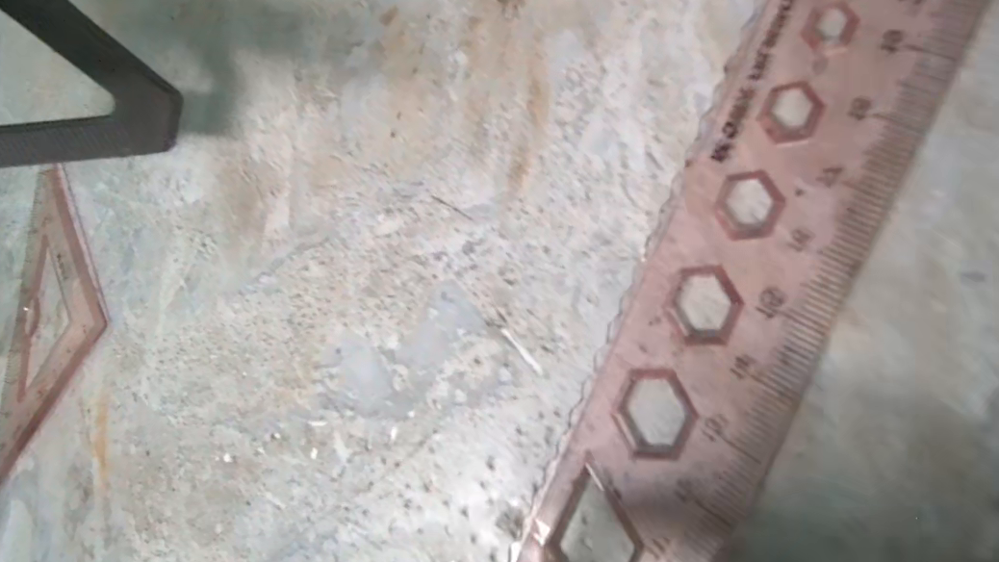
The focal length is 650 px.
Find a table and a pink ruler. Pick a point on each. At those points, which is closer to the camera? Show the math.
Table: pixel (308, 276), depth: about 15.3 cm
Pink ruler: pixel (785, 285), depth: about 10.0 cm
Comparison: 10.0 < 15.3
Closer to the camera: pink ruler
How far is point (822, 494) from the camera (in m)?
0.094
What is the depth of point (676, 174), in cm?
11.1
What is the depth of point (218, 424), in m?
0.162
